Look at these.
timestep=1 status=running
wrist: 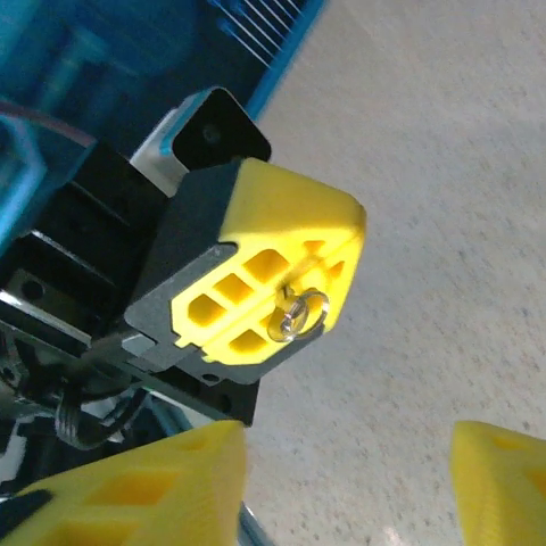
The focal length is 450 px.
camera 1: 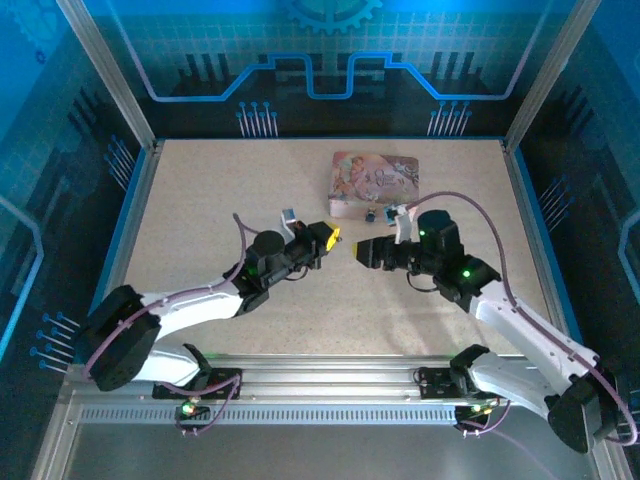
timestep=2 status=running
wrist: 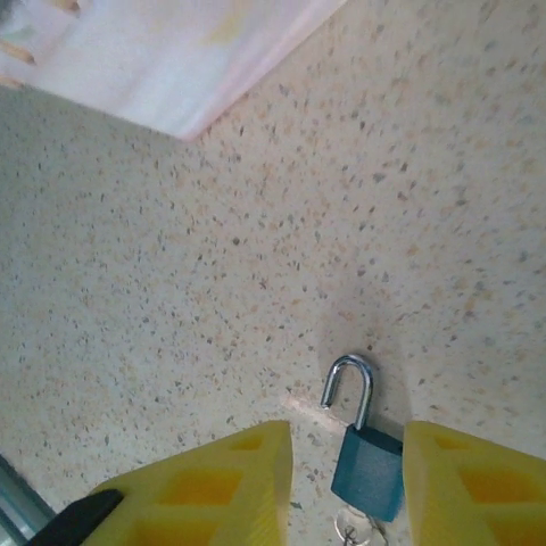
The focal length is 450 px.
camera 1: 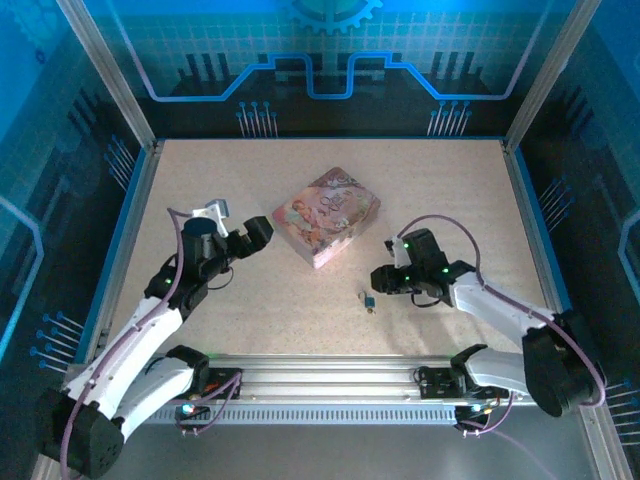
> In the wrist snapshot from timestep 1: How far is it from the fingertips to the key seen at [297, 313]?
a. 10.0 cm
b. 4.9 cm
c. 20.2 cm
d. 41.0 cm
b
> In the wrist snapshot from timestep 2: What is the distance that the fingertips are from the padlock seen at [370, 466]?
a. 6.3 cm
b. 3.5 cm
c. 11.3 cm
a
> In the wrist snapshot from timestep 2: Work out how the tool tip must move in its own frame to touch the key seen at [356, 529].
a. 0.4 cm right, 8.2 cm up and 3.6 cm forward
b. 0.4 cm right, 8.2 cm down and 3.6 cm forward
b
